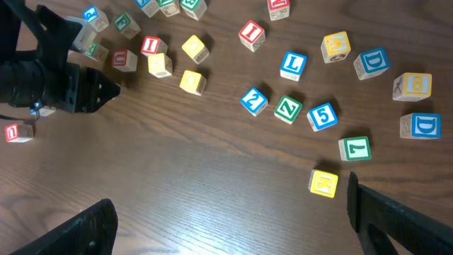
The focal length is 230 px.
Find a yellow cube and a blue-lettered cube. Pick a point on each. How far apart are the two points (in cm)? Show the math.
Yellow cube: at (323, 183), depth ~ 30.4 cm
Blue-lettered cube: at (371, 64), depth ~ 30.6 cm
Gap across the image ~ 17.2 cm
Depth gap = 30.6 - 30.4 = 0.2 cm
Total distance = sqrt(gap across the image**2 + depth gap**2) = sqrt(17.2**2 + 0.2**2) = 17.2 cm
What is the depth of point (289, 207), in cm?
33.9
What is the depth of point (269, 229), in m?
0.342
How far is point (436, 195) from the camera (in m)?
0.298
